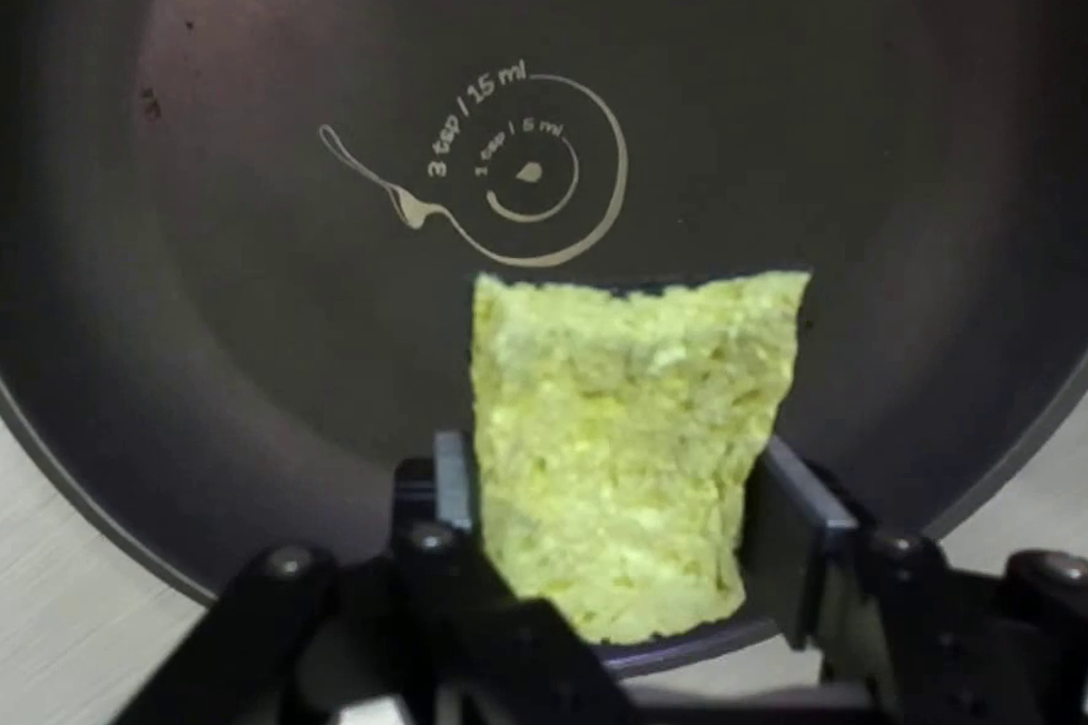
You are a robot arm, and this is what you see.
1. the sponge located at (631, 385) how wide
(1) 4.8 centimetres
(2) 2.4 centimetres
(1)
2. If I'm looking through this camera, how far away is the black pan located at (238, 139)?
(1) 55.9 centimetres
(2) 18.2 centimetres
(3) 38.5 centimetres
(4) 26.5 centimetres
(4)
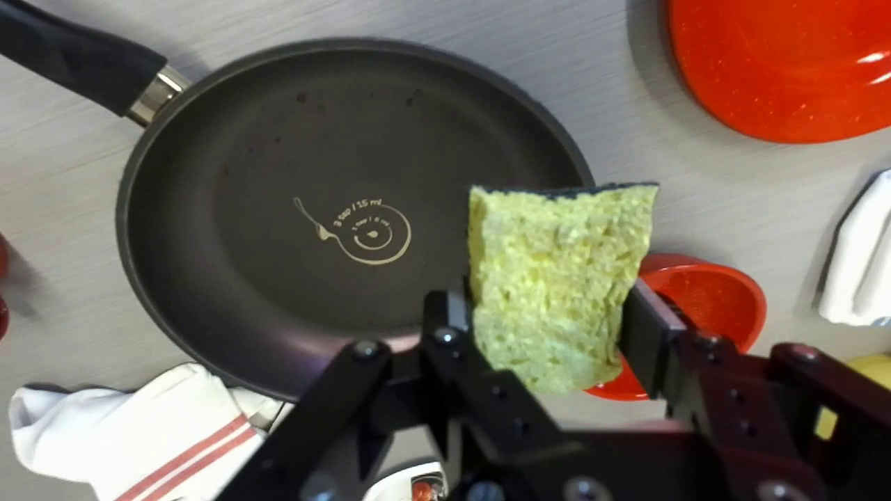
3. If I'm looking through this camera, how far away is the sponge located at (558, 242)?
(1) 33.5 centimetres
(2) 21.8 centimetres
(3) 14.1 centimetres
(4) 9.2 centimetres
(3)
